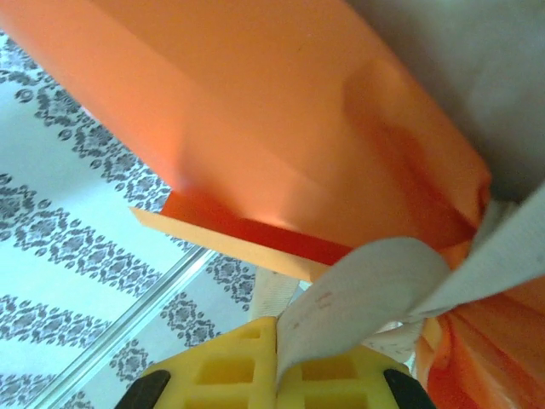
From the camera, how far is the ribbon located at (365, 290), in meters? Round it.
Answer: 0.07 meters
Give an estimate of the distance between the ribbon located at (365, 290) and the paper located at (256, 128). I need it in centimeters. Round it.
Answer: 4 centimeters
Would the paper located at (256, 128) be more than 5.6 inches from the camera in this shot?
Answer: no
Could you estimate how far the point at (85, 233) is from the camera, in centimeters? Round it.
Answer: 49 centimeters
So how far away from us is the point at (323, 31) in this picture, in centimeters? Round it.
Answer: 7 centimeters
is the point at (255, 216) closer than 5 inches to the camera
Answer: yes
